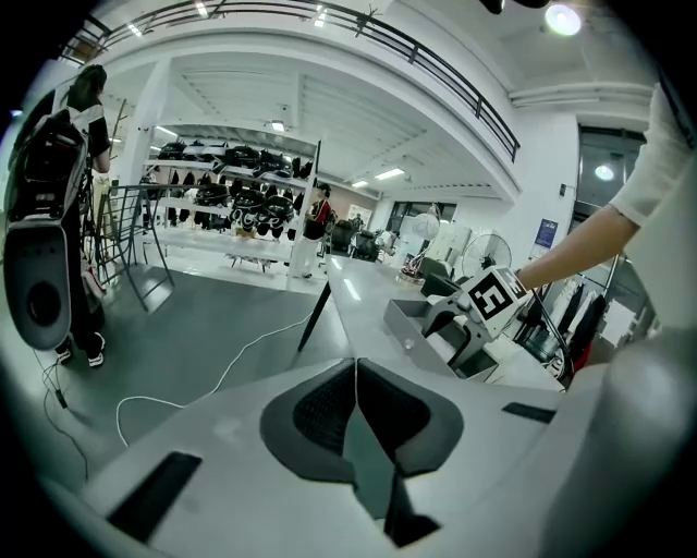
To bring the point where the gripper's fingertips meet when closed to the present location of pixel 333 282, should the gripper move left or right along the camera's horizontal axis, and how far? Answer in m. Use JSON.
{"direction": "left", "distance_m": 0.064}

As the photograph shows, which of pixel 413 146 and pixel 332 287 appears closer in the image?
pixel 332 287

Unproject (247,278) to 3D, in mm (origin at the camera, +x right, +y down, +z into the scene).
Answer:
(-1304, -13, 1877)

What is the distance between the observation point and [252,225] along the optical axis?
53.14 inches

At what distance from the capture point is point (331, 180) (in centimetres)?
460.0

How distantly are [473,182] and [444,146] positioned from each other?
4.142 ft

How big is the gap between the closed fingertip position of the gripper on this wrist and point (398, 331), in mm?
249

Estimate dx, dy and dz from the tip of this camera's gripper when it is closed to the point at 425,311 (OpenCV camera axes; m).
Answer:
(0.197, 0.035, 0.320)

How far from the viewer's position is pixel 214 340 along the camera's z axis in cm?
87.4

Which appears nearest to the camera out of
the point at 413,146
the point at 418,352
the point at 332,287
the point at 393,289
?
the point at 418,352

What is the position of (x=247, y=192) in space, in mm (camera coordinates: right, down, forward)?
(-1030, -868, 1371)

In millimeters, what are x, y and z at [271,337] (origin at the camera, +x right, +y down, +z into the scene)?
(-580, 422, 1097)

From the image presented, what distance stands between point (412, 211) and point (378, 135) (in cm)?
239.5

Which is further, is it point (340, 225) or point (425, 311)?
point (340, 225)

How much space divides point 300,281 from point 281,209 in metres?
1.031

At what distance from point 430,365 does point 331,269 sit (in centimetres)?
48.6

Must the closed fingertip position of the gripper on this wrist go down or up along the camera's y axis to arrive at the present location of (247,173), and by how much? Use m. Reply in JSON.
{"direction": "up", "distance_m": 1.006}

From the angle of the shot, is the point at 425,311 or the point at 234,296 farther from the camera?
the point at 234,296

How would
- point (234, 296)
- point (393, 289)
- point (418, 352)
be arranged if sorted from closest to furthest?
point (418, 352) < point (393, 289) < point (234, 296)

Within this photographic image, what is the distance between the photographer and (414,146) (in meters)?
2.173

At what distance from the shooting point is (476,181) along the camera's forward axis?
8.476 feet

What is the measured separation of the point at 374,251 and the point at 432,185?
2407 mm

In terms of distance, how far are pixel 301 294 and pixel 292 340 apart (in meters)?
0.723

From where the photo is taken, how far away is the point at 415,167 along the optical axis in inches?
122.10

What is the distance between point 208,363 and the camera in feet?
2.367

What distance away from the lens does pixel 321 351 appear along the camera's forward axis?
1.135 metres

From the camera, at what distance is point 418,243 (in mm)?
4244
